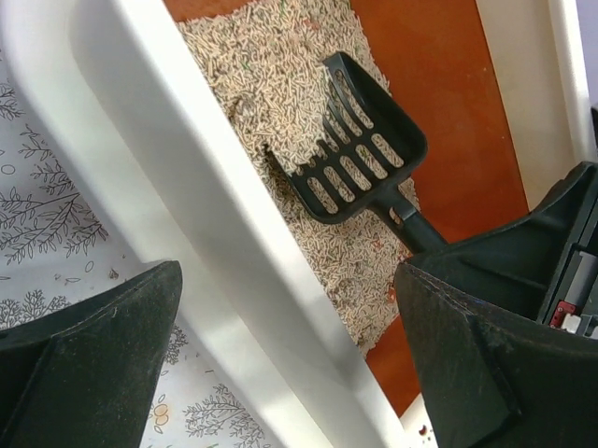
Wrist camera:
fingertip-to-slotted scoop distance ... 176 mm
fingertip distance (the handle) ... 136 mm
